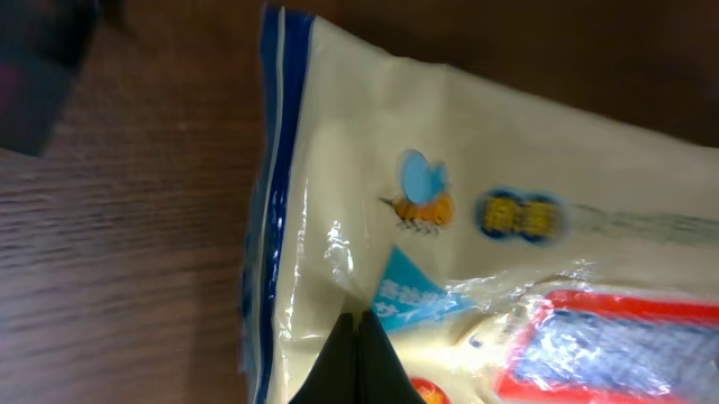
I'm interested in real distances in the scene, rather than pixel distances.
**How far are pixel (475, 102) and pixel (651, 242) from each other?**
About 7.4cm.

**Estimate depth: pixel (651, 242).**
About 11.3cm.

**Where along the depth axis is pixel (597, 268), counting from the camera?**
About 11.1cm.

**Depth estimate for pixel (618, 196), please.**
About 10.9cm.

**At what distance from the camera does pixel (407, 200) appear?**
About 9.5cm.

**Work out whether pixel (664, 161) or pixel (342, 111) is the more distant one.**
Pixel (664, 161).

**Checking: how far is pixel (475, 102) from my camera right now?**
About 9.6cm.

